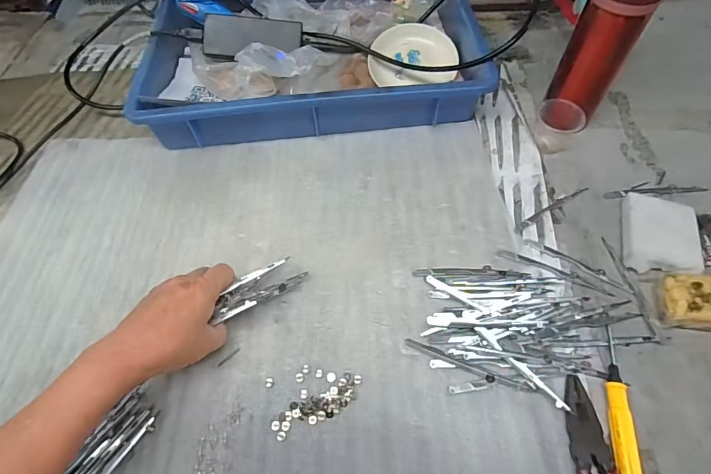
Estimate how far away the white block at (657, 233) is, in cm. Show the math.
Edge pixels: (621, 233), (699, 233)
Physical size ≈ 7.9 cm
Apparent size = 699 - 621 = 78 px
Focal length ≈ 420 px
Distance from the camera = focal length × physical size / apparent size = 420 × 7.9 / 78 = 42.5 cm
